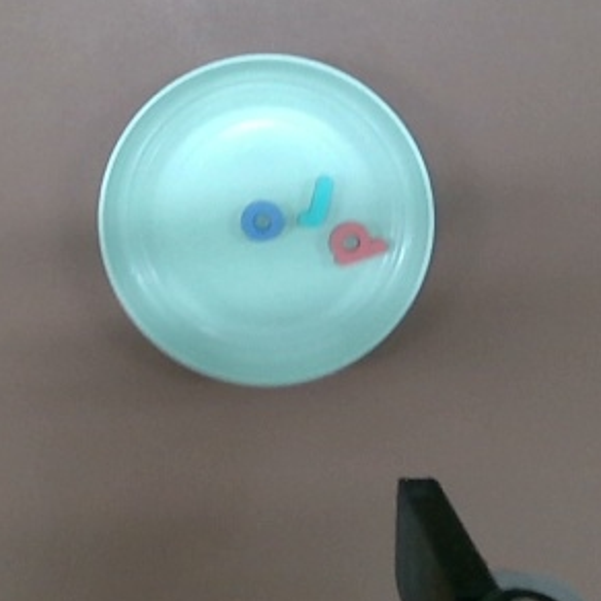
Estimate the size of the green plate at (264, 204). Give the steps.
True size ≈ 19.6 cm
Edge pixels: (99, 220), (433, 220)
Apparent size = 433 - 99 = 334 px
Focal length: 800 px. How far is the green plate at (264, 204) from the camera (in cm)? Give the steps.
Depth = focal length × true size / apparent size = 800 × 19.6 / 334 = 46.9 cm
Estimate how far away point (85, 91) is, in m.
0.489
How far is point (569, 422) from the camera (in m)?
0.505
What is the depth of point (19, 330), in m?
0.510
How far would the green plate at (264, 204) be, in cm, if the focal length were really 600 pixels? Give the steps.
Depth = focal length × true size / apparent size = 600 × 19.6 / 334 = 35.2 cm
